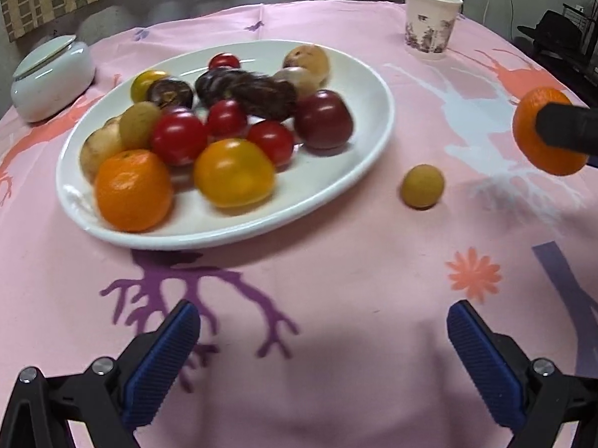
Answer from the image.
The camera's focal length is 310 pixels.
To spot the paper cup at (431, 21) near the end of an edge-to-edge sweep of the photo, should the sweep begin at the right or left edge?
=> Left
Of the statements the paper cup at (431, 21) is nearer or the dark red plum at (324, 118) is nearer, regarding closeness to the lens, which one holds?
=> The dark red plum is nearer
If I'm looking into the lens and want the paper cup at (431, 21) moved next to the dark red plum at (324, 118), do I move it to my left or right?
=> Right
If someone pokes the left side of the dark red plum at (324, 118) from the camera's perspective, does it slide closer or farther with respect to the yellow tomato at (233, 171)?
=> Farther
